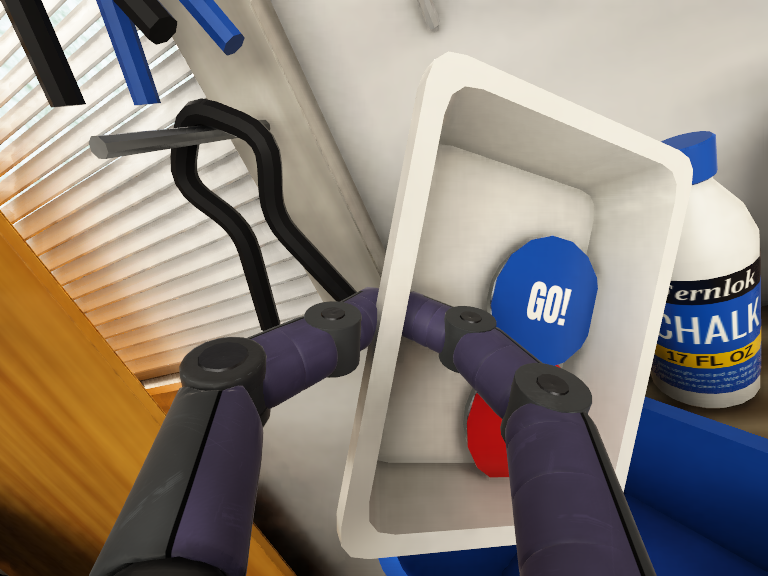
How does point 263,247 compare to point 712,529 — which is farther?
point 263,247

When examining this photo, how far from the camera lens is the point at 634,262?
0.165 metres

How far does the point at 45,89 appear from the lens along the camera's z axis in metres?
0.218

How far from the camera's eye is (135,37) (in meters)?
0.260

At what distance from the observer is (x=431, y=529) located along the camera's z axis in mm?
133

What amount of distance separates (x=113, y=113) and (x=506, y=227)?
486 mm

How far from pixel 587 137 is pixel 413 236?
81 mm

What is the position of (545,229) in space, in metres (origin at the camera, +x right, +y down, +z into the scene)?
(0.075, -0.027, 0.173)

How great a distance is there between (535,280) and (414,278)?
5.5 centimetres

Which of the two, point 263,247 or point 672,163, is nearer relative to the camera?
point 672,163

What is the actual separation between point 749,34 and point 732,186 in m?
0.109

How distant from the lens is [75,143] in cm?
46.1

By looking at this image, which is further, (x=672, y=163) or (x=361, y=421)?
(x=672, y=163)

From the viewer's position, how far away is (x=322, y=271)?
0.289 metres

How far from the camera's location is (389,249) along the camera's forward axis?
0.120 metres

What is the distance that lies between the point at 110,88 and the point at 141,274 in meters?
0.261

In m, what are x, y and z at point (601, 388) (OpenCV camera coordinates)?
(0.100, 0.046, 0.170)

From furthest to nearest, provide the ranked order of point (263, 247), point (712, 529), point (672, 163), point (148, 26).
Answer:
point (263, 247)
point (712, 529)
point (148, 26)
point (672, 163)

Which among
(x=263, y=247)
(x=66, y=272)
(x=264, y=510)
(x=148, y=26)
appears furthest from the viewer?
(x=264, y=510)

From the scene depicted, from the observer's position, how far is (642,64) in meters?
0.279

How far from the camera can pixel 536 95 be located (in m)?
0.128

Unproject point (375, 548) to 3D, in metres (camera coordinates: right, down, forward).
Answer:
(-0.003, 0.088, 0.125)

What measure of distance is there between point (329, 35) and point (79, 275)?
0.539 m
